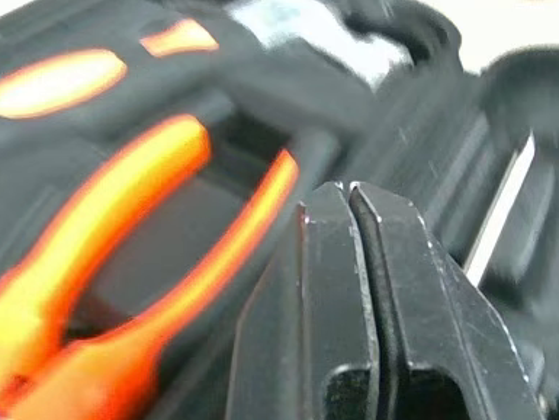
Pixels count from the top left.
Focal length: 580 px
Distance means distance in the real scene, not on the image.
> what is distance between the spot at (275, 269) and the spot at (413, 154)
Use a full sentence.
As the crow flies, the spot at (275, 269) to the spot at (413, 154) is 84 millimetres.
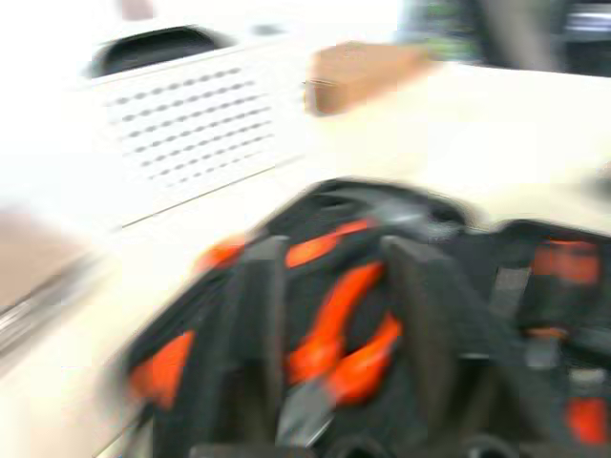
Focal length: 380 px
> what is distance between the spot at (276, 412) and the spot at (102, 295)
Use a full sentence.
As the crow flies, the spot at (276, 412) to the spot at (102, 295) is 278 millimetres.
